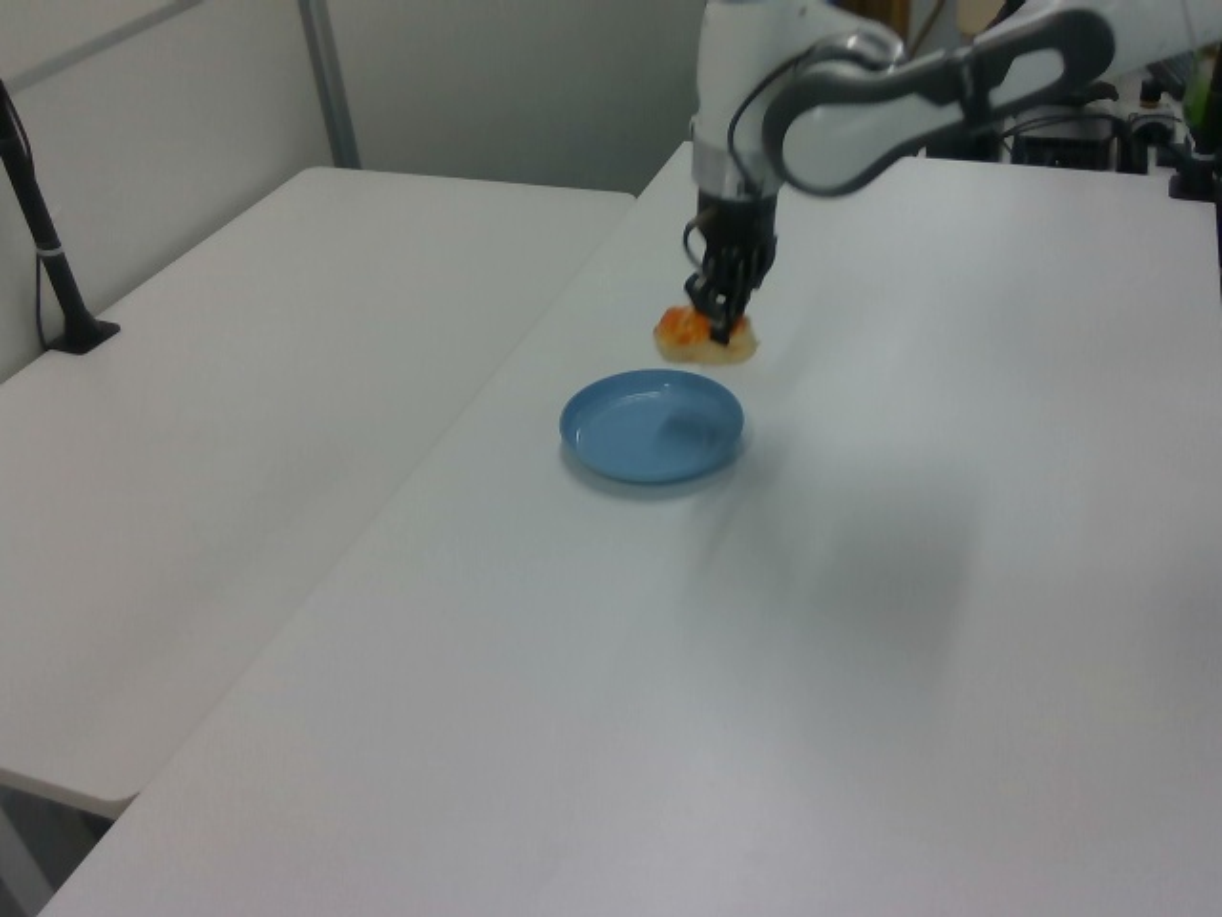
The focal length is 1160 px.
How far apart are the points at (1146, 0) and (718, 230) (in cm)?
39.4
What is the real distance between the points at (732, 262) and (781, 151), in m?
0.209
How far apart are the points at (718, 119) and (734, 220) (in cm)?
9.8
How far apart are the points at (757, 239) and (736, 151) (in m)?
0.098
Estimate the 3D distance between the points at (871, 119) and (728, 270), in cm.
26.3
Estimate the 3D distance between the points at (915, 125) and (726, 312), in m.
0.314
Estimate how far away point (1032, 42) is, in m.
0.824
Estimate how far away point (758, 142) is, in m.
1.004
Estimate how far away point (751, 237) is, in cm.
107.5
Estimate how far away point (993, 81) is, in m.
0.841
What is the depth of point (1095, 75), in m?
0.836
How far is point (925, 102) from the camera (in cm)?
86.0
